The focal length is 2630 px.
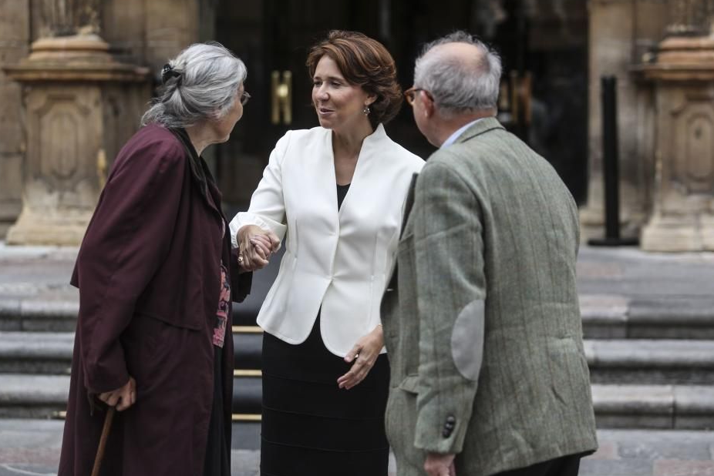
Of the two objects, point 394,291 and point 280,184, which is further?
point 280,184

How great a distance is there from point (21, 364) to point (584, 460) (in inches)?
144

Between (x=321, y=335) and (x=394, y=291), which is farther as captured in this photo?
(x=321, y=335)

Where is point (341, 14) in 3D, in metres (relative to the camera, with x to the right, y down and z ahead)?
(-0.16, -2.35, 27.69)

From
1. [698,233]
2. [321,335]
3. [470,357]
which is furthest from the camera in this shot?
[698,233]

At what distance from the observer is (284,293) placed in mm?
7896

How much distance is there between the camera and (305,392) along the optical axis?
25.9 ft

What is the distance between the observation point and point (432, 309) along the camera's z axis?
5.75 metres

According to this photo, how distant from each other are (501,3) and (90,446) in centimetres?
1923

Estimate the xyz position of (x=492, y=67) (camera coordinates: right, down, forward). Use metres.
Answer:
(0.31, -0.39, 6.06)

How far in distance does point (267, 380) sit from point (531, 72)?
15650 millimetres

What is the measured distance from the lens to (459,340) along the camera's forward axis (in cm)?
569

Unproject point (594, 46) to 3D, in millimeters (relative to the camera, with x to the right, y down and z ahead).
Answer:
(1790, -1442, 19830)

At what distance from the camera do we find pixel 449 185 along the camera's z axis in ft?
18.9

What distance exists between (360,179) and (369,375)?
1.92ft

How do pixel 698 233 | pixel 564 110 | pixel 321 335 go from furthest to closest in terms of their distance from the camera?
pixel 564 110 > pixel 698 233 > pixel 321 335

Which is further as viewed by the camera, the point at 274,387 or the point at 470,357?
the point at 274,387

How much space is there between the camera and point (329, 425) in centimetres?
789

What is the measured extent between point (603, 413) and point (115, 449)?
5724 millimetres

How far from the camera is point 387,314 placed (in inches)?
248

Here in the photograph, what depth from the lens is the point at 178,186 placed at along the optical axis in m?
7.06

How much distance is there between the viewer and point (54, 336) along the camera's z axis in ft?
46.9

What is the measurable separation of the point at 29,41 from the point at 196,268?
1373cm
